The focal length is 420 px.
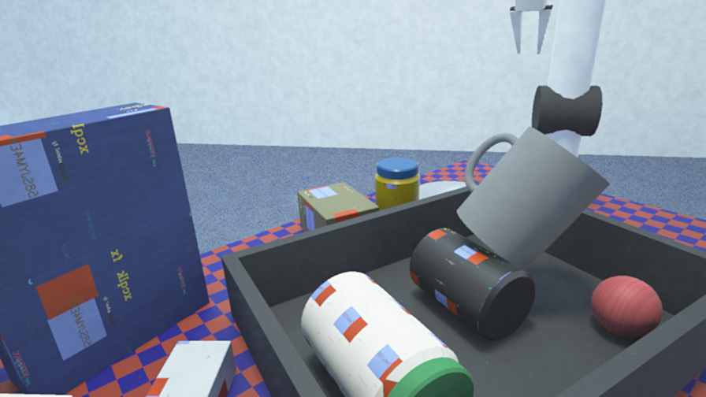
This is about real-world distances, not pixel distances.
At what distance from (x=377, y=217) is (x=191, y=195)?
2.391 meters

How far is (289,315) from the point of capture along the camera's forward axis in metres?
0.445

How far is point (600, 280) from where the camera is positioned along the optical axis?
0.483 meters

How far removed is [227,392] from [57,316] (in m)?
0.154

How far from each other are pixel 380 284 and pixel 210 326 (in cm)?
19.3

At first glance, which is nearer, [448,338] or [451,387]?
[451,387]

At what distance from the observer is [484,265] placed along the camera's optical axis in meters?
0.389

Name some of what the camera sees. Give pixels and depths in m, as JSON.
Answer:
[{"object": "jar", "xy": [396, 182], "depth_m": 0.589}, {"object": "mug", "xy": [527, 195], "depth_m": 0.379}, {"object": "ball", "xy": [626, 306], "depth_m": 0.372}, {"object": "can", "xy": [473, 283], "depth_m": 0.382}]

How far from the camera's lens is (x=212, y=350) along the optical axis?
1.165ft

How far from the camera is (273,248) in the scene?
17.20 inches

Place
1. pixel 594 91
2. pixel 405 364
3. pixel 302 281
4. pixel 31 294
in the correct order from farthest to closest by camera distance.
pixel 594 91 → pixel 302 281 → pixel 31 294 → pixel 405 364

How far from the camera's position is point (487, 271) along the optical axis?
38.2cm

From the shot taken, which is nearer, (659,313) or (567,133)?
(659,313)

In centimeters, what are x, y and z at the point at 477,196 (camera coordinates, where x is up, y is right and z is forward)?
(0.2, 12.4, 41.6)

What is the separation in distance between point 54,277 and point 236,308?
0.153 metres

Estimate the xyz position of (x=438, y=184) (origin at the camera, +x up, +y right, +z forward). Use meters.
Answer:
(0.025, 0.154, 0.749)

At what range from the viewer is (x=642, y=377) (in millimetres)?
283

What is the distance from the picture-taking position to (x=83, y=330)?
0.363 m
